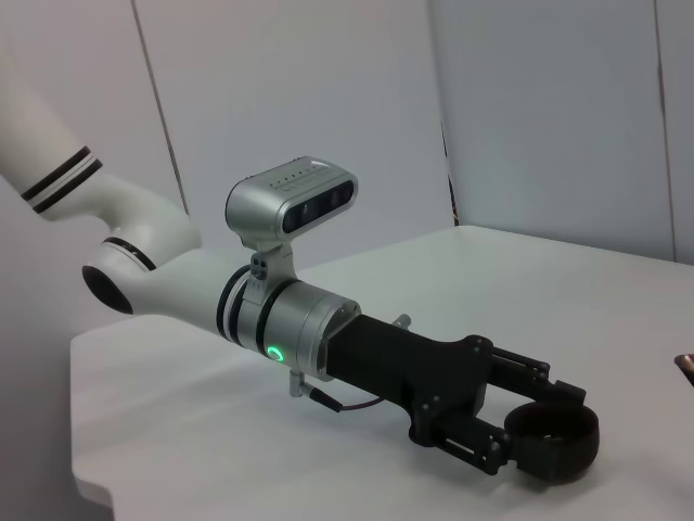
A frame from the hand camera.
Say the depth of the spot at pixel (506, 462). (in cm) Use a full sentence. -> The spot at pixel (506, 462) appears at a camera distance of 36.0 centimetres.
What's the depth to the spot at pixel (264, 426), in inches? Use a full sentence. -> Relative to the camera, the spot at pixel (264, 426) sits at a depth of 19.5 inches.
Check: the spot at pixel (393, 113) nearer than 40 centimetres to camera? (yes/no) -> No
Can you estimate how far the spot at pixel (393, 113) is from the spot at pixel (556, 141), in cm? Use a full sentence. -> distance from the spot at pixel (556, 141) to the spot at pixel (393, 113) is roughly 25.0 centimetres
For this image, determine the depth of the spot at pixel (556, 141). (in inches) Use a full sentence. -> In camera coordinates, the spot at pixel (556, 141) has a depth of 31.4 inches.
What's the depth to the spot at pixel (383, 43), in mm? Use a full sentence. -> The distance between the lens and the spot at pixel (383, 43) is 924 millimetres.
